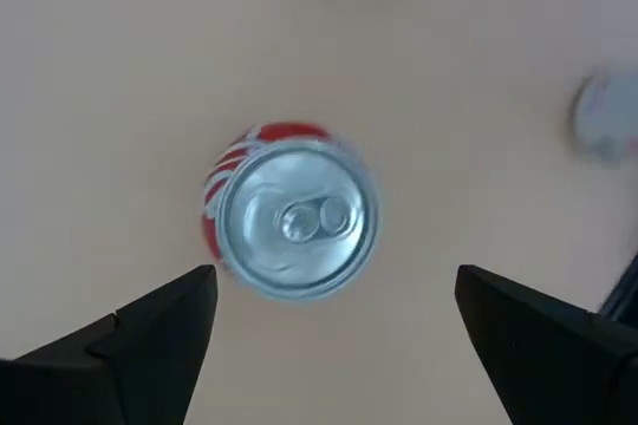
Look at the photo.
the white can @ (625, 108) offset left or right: right by 19 cm
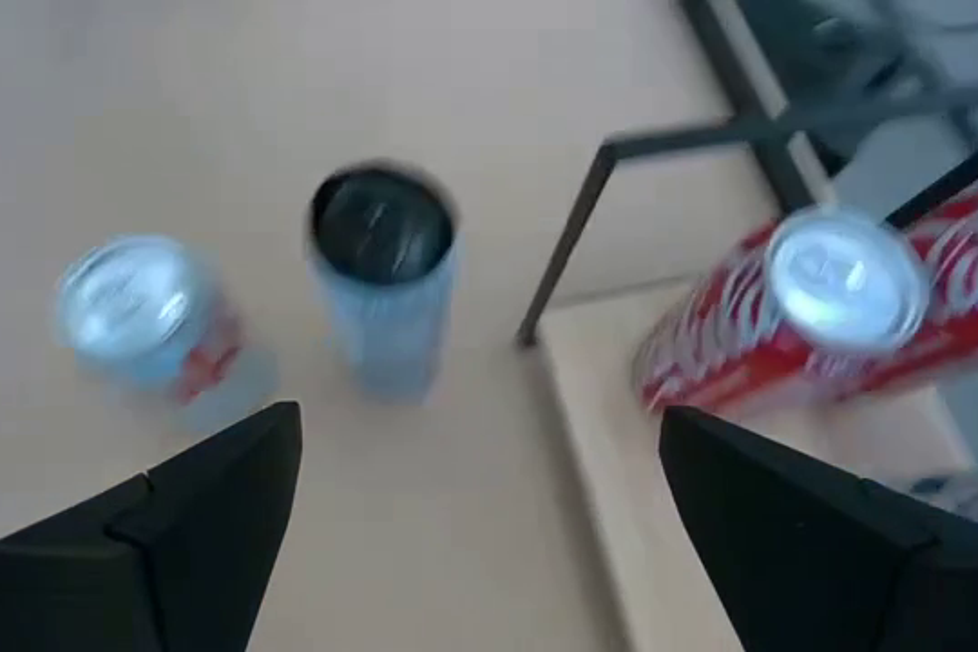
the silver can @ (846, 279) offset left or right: right by 13 cm
